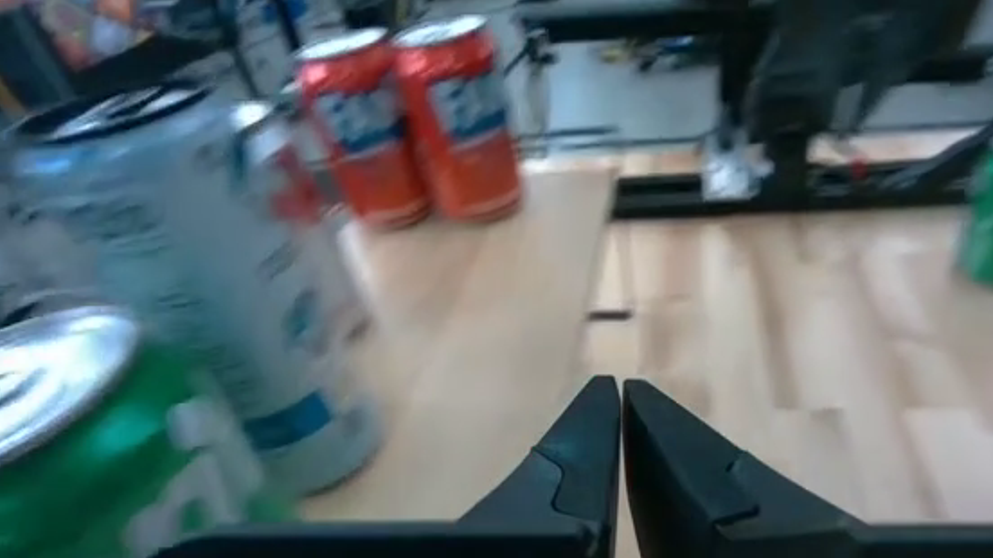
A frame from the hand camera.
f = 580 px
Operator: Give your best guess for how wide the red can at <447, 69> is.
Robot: 6.1 centimeters
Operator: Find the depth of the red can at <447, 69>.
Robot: 33.8 centimeters
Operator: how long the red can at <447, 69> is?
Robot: 12.2 centimeters
